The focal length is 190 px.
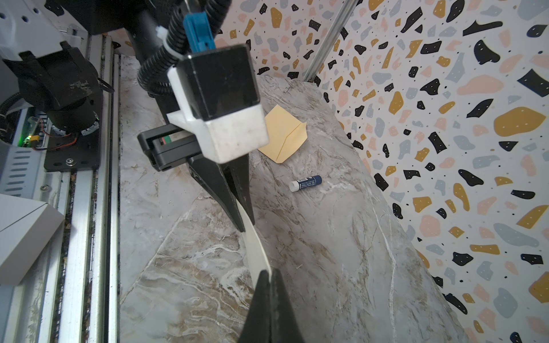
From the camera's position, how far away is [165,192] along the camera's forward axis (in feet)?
1.260

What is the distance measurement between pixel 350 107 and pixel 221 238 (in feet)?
2.139

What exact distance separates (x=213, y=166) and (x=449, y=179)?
63.4cm

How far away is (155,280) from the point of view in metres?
0.309

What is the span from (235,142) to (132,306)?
33.6cm

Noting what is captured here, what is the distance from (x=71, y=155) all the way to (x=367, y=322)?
2.135ft

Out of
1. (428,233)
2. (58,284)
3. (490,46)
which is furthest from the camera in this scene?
(428,233)

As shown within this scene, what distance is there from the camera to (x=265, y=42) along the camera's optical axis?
2.347 feet

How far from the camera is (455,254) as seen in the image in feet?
1.688

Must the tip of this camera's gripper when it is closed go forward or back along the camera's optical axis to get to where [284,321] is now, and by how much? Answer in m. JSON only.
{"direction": "back", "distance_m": 0.031}

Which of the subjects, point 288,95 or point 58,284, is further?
point 288,95

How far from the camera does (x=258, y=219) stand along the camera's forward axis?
43.0cm

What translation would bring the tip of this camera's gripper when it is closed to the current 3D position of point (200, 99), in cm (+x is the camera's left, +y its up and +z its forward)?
(2.7, 7.7, -1.5)

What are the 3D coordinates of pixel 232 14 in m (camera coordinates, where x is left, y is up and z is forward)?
(0.121, 0.459, 0.610)

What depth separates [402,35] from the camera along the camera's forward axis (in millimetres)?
574

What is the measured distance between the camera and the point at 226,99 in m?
0.084

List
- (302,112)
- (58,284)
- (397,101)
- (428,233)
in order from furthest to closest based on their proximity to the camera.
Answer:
1. (302,112)
2. (397,101)
3. (428,233)
4. (58,284)

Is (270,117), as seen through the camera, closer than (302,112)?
Yes

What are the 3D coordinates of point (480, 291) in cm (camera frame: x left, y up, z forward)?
(-52.1, -28.4, 47.9)

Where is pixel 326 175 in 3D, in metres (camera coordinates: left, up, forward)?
(-0.173, -0.016, 0.588)

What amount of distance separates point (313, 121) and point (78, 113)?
625mm

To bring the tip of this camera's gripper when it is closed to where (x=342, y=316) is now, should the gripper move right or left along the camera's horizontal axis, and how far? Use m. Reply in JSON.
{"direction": "right", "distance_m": 0.147}

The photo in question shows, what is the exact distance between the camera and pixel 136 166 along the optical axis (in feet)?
1.278

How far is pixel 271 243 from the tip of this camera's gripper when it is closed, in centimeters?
33.2

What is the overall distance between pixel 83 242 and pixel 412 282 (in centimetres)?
71.2

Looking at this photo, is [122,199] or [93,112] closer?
[122,199]

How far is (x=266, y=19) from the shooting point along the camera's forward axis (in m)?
0.654
